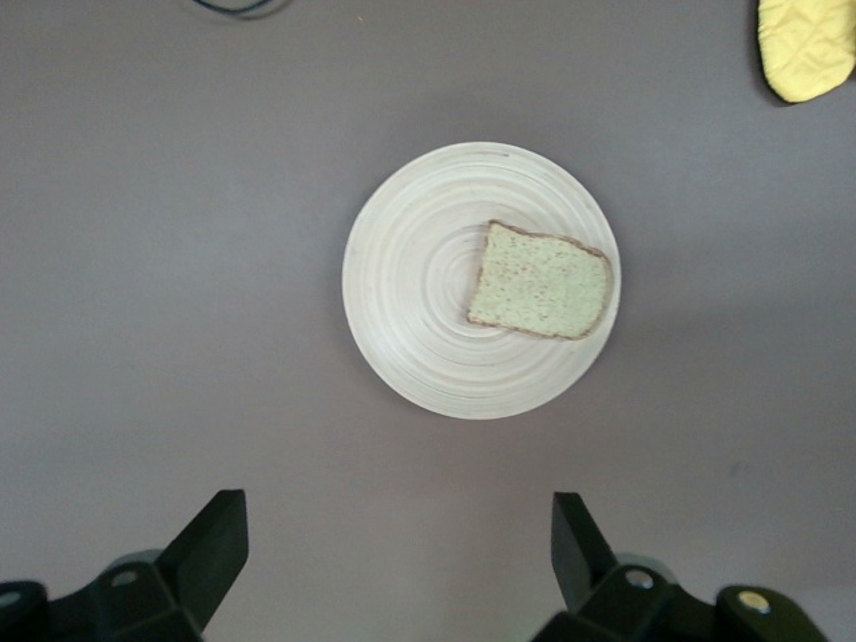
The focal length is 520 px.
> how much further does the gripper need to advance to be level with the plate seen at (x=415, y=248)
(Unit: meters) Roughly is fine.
0.43m
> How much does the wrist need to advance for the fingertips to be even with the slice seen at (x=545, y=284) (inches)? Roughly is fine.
16in
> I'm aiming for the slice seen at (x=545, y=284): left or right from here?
Right
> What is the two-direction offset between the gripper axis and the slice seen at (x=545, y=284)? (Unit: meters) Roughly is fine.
Right by 0.13m; up by 0.07m
